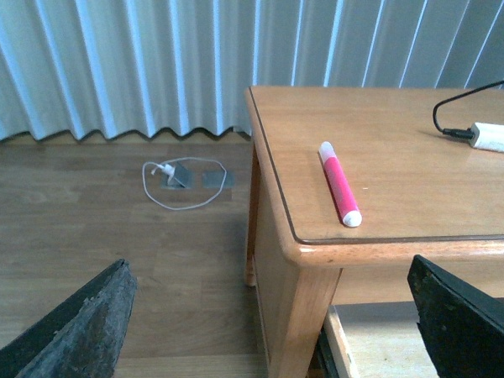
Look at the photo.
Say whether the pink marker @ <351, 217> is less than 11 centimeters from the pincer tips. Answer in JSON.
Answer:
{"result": false}
